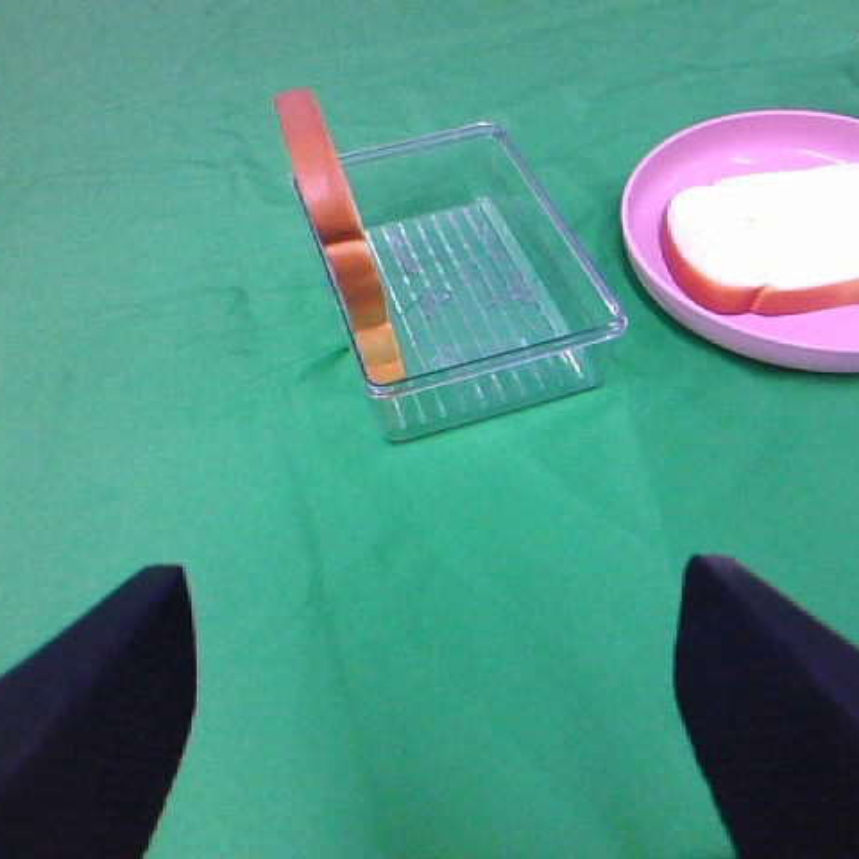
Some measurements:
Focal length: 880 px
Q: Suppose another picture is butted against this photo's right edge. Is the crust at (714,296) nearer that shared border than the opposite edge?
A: yes
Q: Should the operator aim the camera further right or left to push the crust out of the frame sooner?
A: left
